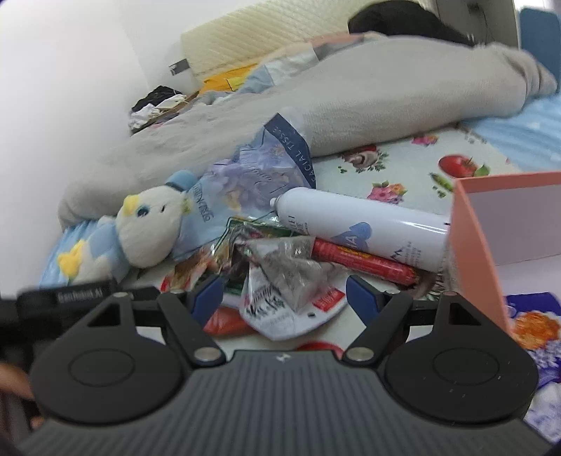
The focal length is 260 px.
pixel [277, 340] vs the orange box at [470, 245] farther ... pixel [277, 340]
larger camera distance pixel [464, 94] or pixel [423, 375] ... pixel [464, 94]
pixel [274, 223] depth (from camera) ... 37 cm
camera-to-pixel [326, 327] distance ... 24 cm
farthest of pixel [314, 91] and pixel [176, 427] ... pixel [314, 91]
